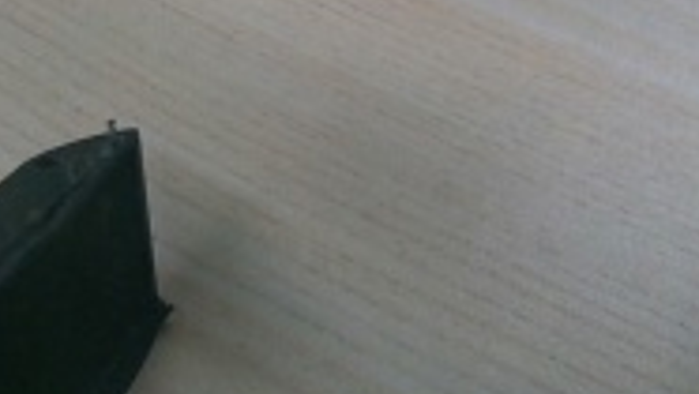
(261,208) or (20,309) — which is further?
(261,208)

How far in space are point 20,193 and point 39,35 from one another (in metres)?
0.058

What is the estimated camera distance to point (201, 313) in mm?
104

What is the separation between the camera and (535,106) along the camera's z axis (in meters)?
0.111

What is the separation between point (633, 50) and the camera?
11.3 centimetres

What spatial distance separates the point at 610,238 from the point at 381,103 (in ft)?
0.117

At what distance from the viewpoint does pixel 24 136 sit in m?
0.115

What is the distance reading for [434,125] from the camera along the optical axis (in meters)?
0.111

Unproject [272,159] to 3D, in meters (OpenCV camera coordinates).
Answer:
(-0.010, -0.005, 0.111)

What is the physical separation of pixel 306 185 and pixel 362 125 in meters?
0.011

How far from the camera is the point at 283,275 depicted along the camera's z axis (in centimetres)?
10.5

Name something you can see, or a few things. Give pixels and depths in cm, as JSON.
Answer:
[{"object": "table", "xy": [422, 43], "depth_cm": 11.6}]

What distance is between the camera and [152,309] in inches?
4.04

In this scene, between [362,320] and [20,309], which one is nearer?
[20,309]

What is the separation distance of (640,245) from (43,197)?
7.0 centimetres

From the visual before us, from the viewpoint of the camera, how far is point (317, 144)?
0.365 feet

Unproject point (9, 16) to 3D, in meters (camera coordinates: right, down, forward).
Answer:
(-0.050, -0.027, 0.123)

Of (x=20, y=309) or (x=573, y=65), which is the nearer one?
(x=20, y=309)
